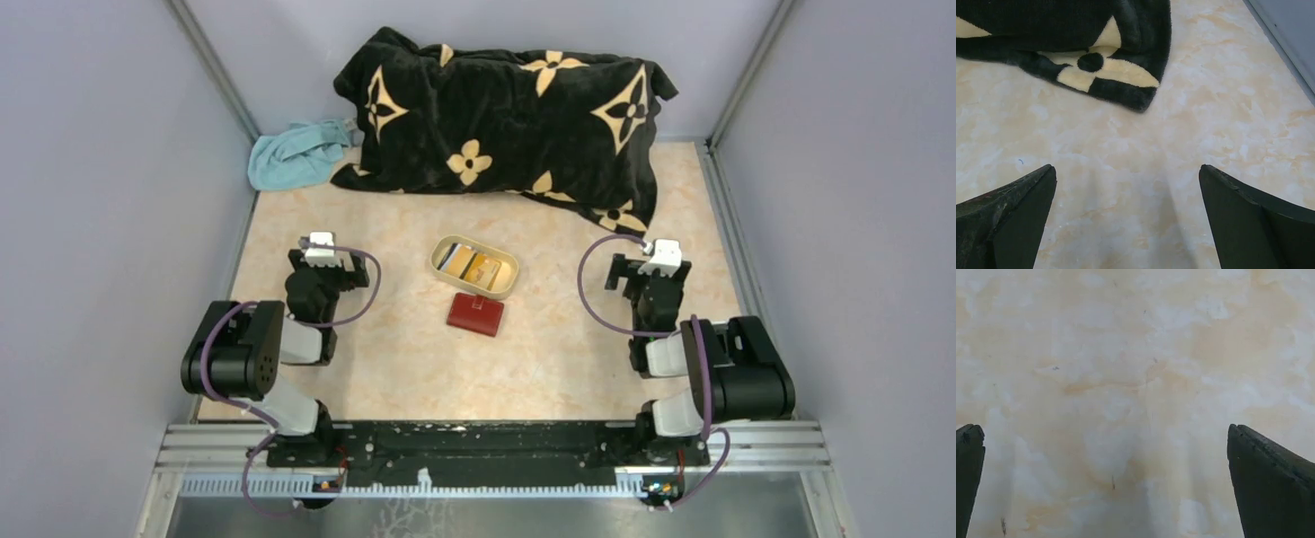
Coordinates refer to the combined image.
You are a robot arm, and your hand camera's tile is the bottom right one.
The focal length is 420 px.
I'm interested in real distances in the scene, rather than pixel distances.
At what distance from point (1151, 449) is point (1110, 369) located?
54 mm

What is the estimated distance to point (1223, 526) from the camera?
203mm

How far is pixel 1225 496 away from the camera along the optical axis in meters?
0.210

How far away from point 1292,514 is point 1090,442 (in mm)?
134

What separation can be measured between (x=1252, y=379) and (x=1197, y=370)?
0.100ft

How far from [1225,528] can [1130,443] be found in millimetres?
61

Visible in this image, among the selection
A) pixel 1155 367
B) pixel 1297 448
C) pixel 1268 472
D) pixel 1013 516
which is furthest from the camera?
pixel 1155 367

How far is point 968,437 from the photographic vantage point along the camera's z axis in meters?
0.130

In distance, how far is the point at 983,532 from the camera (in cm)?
19.8

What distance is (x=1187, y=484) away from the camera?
0.696 ft

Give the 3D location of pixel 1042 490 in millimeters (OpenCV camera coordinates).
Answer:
(-46, 43, 208)

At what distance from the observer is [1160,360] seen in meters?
0.247

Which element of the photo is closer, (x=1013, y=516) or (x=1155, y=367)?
(x=1013, y=516)

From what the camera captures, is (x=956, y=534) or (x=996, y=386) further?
(x=996, y=386)

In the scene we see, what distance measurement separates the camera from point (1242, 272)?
0.924 ft

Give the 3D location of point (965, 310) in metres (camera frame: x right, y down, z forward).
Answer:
(-0.110, -0.060, 0.262)

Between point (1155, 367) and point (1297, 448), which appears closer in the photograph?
point (1297, 448)

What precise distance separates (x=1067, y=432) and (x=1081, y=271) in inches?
4.71

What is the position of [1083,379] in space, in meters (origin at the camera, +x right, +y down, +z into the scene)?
(-0.030, -0.014, 0.239)

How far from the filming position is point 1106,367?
0.800 ft

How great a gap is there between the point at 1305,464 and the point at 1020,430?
0.154 m

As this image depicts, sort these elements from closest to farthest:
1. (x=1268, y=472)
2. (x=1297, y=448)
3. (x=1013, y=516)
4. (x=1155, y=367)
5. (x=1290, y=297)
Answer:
1. (x=1268, y=472)
2. (x=1013, y=516)
3. (x=1297, y=448)
4. (x=1155, y=367)
5. (x=1290, y=297)

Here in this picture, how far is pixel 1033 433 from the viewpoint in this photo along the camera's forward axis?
223 millimetres
